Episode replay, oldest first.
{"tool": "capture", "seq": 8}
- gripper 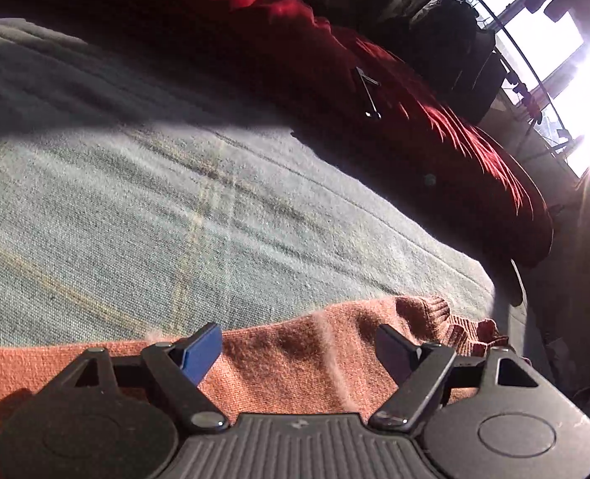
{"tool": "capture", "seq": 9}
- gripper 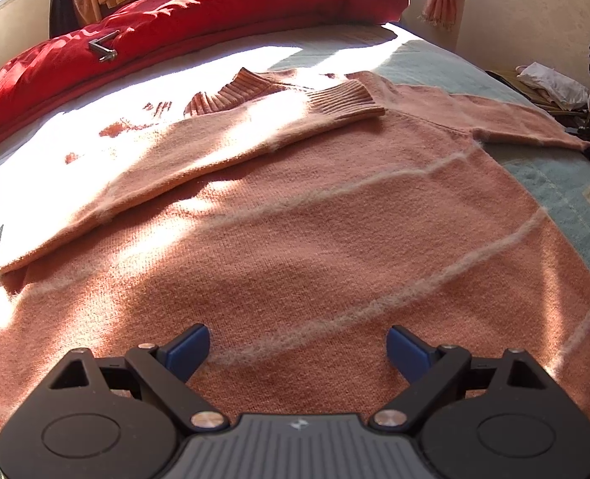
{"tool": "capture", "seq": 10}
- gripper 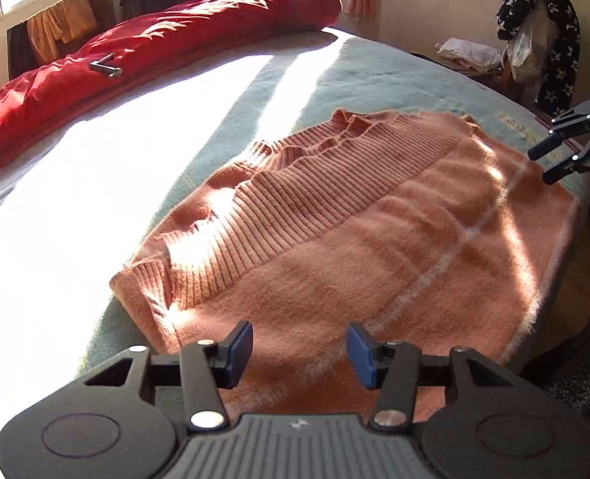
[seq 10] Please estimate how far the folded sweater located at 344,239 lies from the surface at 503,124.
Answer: 45.9 centimetres
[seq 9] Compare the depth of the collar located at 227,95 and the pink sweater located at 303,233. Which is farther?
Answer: the collar
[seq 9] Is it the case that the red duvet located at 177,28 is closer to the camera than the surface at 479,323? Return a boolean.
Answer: false
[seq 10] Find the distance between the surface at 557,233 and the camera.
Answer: 25.6 centimetres
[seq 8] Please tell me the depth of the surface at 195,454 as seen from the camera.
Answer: 4.8 centimetres
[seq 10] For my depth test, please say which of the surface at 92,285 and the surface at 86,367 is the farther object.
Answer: the surface at 92,285
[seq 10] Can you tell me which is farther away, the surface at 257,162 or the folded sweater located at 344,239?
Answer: the surface at 257,162
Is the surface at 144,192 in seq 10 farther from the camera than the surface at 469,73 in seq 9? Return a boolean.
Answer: false
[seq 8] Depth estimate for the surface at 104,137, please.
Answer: 18.8 centimetres
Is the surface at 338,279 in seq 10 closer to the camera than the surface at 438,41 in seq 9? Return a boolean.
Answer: true
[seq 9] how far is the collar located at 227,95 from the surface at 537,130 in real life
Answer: 43.2 centimetres
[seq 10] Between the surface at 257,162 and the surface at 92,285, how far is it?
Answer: 20.4 centimetres
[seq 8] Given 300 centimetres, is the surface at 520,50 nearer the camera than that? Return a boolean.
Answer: true
